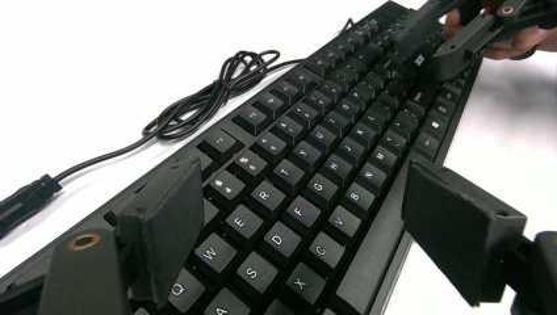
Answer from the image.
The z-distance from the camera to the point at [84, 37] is 235mm.
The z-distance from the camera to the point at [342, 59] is 243mm.
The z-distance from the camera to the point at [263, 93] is 197mm.
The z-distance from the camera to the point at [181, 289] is 112mm.
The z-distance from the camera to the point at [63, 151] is 164mm.
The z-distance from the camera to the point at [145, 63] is 226mm.
